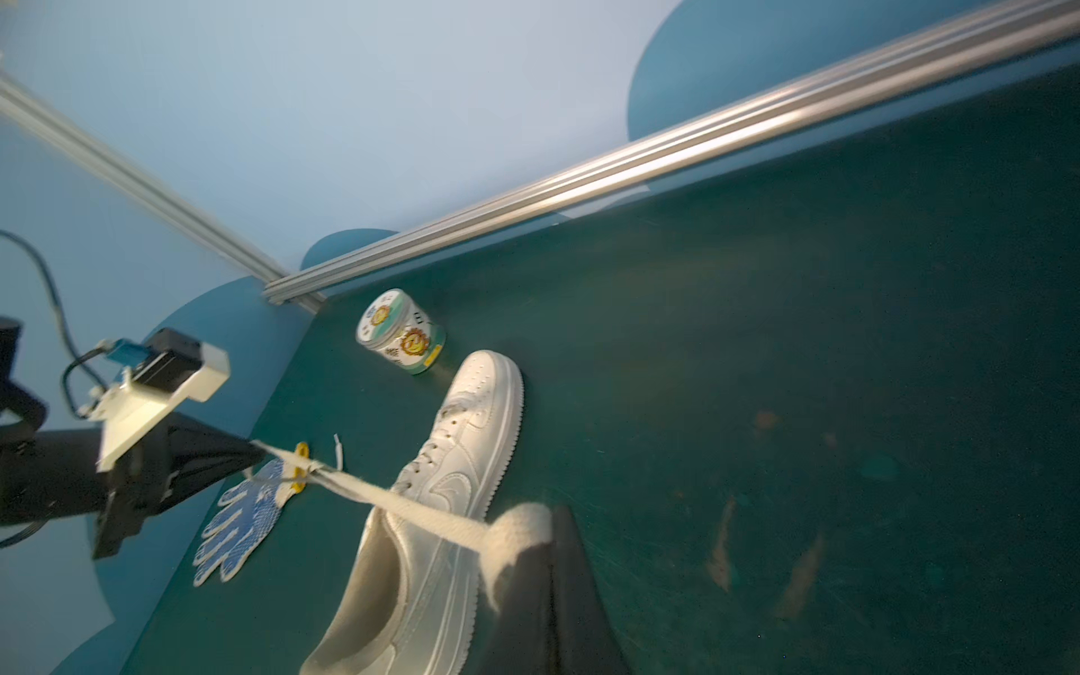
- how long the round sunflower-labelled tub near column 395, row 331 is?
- Approximately 11.3 cm.
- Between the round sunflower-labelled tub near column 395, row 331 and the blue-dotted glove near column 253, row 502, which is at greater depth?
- The blue-dotted glove is further away.
